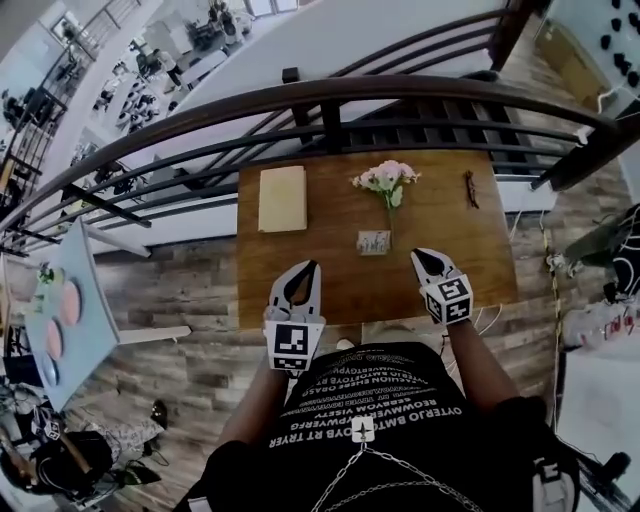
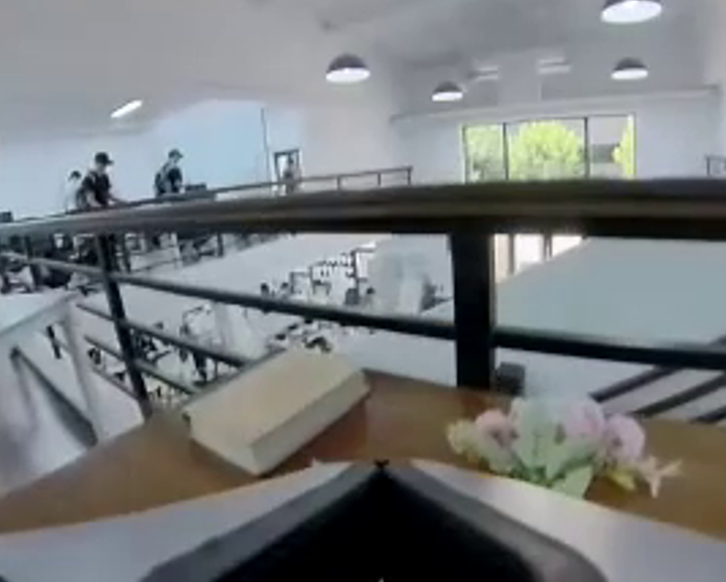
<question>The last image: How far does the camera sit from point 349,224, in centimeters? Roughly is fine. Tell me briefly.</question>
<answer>Point 349,224 sits about 68 cm away.</answer>
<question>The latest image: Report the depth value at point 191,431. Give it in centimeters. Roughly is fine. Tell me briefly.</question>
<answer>Depth: 53 cm.</answer>
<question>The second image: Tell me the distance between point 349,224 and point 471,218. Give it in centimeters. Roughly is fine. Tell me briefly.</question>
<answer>I get 22 cm.</answer>
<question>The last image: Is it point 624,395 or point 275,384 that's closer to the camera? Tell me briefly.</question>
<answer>Should be point 275,384.</answer>
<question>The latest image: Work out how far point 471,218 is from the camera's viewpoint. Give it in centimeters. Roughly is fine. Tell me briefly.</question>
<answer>The camera is 55 cm from point 471,218.</answer>
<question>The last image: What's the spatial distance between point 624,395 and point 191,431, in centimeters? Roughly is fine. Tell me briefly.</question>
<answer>203 cm or so.</answer>
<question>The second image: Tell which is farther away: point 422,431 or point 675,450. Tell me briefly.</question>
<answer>That would be point 422,431.</answer>
